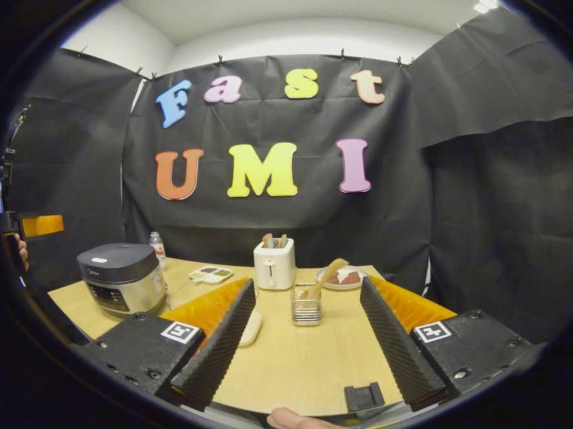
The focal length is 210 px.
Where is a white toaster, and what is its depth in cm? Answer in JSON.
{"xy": [274, 263], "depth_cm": 65.6}
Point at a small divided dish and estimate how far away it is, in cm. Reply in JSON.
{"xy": [210, 275], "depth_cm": 74.5}
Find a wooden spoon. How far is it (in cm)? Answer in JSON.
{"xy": [326, 275], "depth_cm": 49.4}
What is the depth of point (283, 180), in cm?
105.3
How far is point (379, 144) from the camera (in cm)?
103.0
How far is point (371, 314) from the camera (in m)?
0.113
